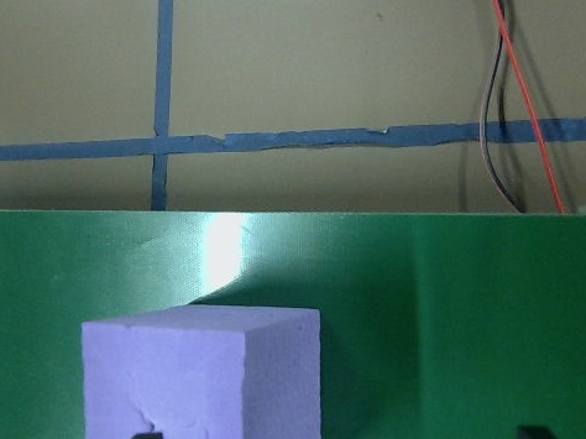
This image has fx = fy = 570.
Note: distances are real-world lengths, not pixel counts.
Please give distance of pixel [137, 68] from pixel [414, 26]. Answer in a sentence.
It comes to 16.1 cm.
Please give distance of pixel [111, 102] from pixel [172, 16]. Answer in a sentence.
It comes to 6.2 cm.
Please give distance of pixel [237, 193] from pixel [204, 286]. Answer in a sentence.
It comes to 8.4 cm.
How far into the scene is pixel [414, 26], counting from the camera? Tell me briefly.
27.4 cm, roughly.
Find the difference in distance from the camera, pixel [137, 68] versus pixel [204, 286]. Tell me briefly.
About 10.1 cm further away.
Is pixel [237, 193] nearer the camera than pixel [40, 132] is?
Yes.
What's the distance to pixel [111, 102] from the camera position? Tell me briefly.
Maybe 34.3 cm.
